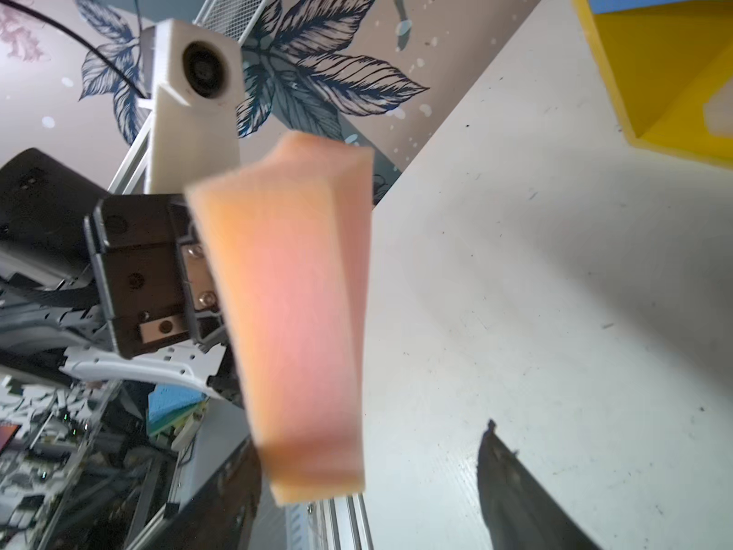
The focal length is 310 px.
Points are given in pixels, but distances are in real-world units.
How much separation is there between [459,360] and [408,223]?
0.801ft

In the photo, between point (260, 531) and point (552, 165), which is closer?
point (552, 165)

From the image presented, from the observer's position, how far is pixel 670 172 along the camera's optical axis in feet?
0.826

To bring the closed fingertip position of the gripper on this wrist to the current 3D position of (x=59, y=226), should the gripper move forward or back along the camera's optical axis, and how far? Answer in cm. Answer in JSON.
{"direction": "forward", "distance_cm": 8.2}

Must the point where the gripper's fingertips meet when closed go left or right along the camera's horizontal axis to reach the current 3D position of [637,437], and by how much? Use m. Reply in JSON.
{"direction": "right", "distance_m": 0.176}

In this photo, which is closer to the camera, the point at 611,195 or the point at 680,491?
the point at 680,491

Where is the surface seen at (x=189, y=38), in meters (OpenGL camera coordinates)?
(-0.080, 0.101, -0.140)

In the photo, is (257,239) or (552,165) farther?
(552,165)

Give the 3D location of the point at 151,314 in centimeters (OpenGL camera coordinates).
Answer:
(-10.0, -1.7, -14.6)

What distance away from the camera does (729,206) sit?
21.5 centimetres

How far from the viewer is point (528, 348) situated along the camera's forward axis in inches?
10.85

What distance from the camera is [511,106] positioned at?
440 mm

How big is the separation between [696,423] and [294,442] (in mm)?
242

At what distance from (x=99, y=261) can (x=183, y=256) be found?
0.104 ft

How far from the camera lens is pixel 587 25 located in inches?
8.54

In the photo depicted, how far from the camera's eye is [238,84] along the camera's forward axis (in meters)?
0.161

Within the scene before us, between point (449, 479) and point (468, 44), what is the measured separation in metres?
0.652

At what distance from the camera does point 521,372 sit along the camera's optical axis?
10.71 inches

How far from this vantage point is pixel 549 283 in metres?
0.287

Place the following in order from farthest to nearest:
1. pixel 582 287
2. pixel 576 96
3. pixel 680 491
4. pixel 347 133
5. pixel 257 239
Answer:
pixel 347 133 → pixel 576 96 → pixel 582 287 → pixel 680 491 → pixel 257 239

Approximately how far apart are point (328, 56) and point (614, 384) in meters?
0.579

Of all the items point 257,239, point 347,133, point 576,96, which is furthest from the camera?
point 347,133

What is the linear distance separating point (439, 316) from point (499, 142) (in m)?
0.245

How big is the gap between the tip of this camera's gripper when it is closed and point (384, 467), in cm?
28.0

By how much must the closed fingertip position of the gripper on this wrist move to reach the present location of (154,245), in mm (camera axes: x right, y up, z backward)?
(-97, 62, -48)

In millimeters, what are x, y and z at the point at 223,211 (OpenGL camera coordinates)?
(-29, 12, -63)

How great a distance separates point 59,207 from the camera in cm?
17.7
